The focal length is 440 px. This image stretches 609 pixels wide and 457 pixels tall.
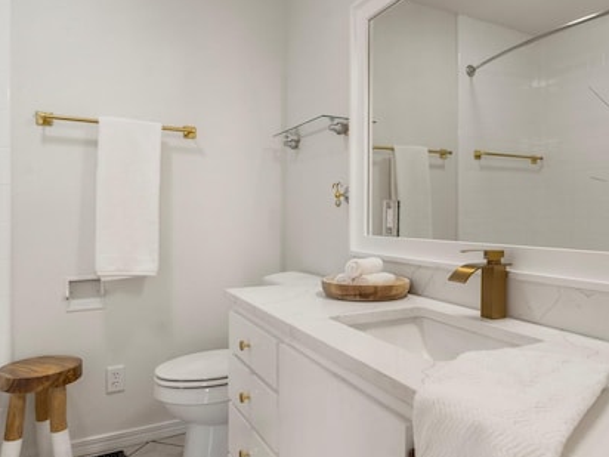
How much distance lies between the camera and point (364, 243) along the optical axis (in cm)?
178

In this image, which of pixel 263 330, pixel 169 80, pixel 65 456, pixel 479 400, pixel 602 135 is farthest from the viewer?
pixel 169 80

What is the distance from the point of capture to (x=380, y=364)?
78 cm

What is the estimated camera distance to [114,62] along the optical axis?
216 cm

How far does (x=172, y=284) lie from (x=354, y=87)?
1.31 meters

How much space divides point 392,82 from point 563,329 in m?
1.08

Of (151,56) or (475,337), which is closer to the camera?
(475,337)

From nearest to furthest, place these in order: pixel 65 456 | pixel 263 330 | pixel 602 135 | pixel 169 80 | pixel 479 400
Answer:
1. pixel 479 400
2. pixel 602 135
3. pixel 263 330
4. pixel 65 456
5. pixel 169 80

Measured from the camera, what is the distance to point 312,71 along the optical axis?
2178 mm

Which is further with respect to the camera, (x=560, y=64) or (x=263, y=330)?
(x=263, y=330)

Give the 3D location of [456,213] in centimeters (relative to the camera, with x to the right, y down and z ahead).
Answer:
(49, -5, 137)

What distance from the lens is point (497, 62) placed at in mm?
1210

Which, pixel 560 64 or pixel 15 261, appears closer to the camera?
pixel 560 64

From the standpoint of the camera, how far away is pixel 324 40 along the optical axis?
6.77ft

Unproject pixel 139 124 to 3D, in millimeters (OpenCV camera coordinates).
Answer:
(-751, -482, 2124)

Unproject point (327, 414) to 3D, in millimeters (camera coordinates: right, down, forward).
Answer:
(52, 385, 927)

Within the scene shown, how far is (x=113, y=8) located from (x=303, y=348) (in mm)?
1937

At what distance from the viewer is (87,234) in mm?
2147

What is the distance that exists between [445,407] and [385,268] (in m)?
1.06

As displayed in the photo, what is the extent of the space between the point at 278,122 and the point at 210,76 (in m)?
0.42

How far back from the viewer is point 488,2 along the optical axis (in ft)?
4.02

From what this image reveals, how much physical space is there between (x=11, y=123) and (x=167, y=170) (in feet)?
2.11

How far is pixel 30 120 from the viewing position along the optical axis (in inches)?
80.3
